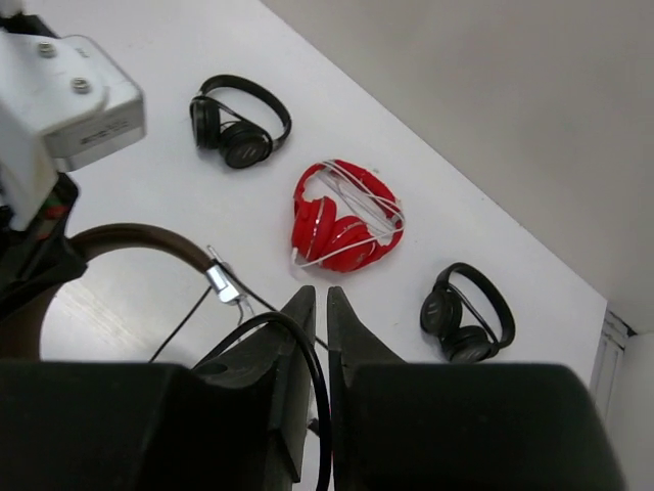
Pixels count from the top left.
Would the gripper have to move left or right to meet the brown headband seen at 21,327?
left

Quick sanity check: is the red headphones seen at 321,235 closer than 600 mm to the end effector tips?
yes

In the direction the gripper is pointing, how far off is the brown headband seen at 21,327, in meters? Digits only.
0.034

